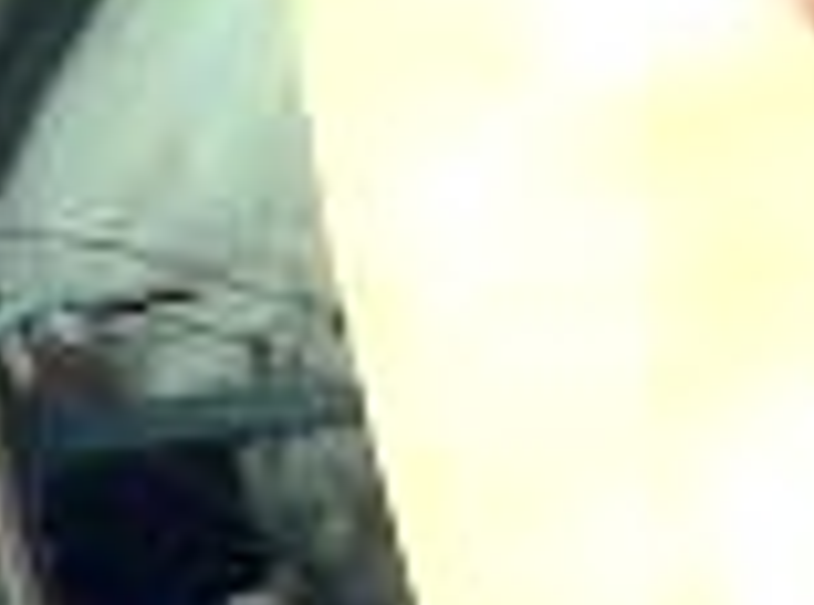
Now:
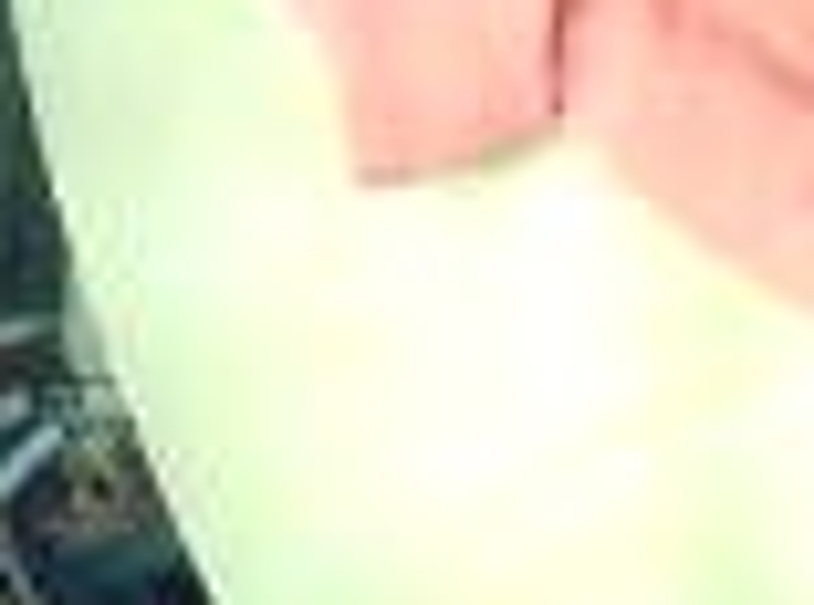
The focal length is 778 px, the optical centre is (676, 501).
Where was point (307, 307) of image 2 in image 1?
[681, 182]
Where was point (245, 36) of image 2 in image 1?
[688, 6]
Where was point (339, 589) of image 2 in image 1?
[598, 383]
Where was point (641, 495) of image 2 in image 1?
out of view
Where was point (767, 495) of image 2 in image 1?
out of view
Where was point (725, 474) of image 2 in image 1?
out of view
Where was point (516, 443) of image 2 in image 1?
out of view
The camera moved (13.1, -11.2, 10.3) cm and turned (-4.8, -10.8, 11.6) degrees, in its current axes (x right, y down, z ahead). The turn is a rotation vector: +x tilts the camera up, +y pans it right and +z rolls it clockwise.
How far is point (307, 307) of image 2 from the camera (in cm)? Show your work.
Match in image 1: (681, 182)
Lens distortion: too large to triangulate
Estimated depth: about 19.8 cm
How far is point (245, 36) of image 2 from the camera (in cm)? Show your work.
Match in image 1: (688, 6)
Lens distortion: too large to triangulate
Estimated depth: about 17.5 cm
